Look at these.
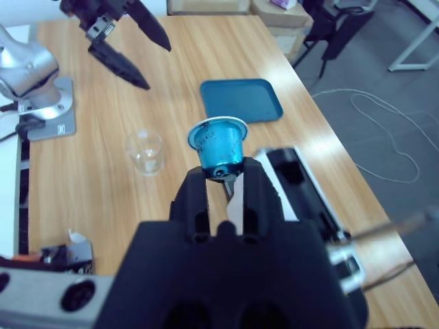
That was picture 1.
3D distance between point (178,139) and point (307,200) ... 367 mm
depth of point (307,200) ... 272 mm
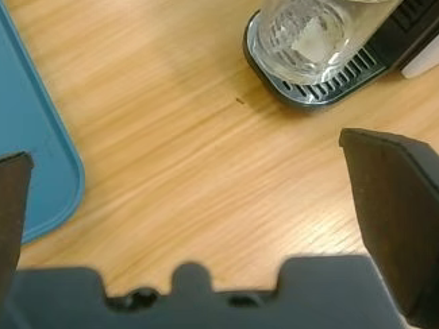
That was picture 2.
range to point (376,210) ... 103 mm
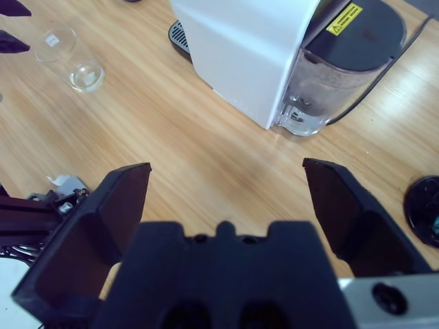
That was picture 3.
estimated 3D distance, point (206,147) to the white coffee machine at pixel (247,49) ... 160 mm
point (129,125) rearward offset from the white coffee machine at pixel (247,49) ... 134 mm
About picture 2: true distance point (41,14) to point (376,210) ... 285 mm
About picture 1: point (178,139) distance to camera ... 528 mm
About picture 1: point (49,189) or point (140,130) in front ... point (49,189)
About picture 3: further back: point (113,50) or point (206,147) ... point (113,50)
